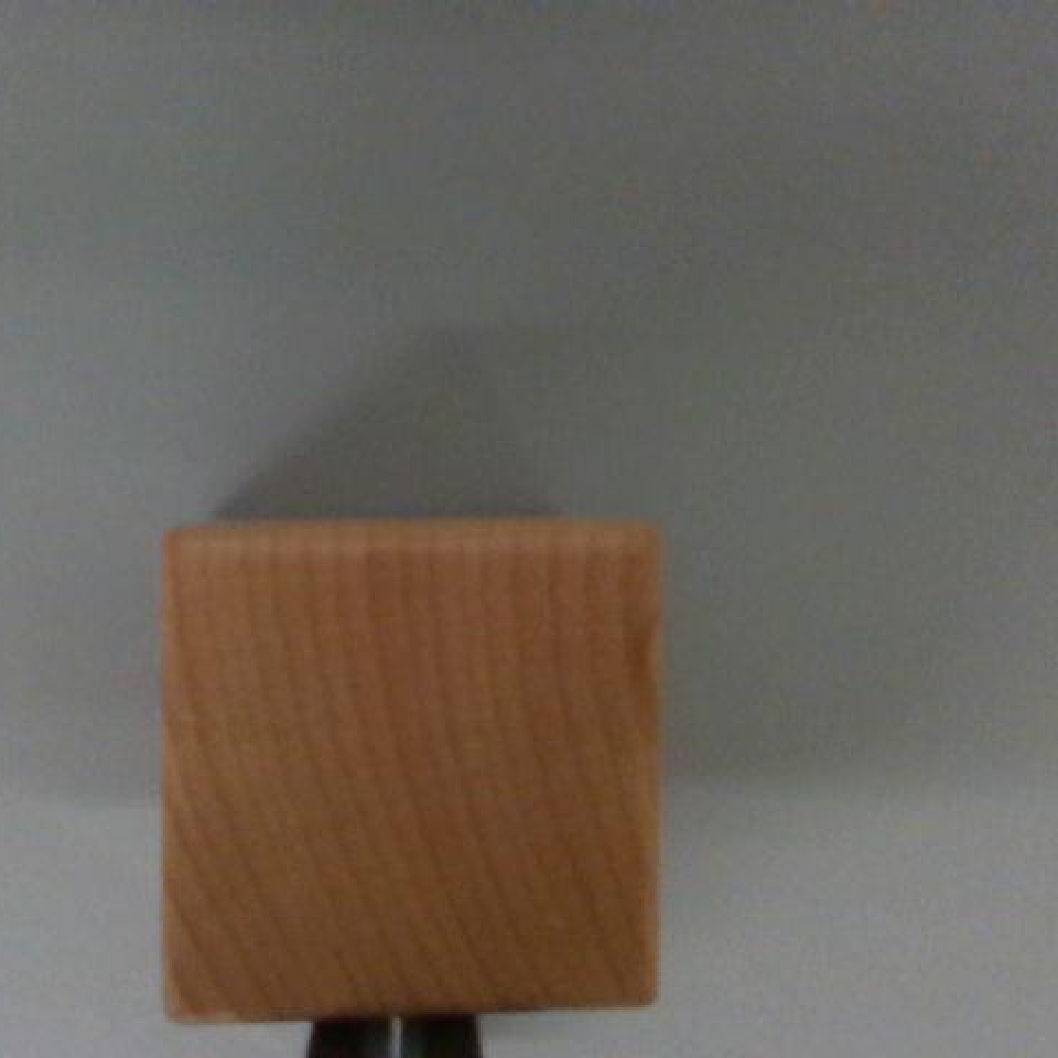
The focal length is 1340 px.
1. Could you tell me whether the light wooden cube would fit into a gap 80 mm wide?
yes
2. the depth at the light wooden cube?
119 mm
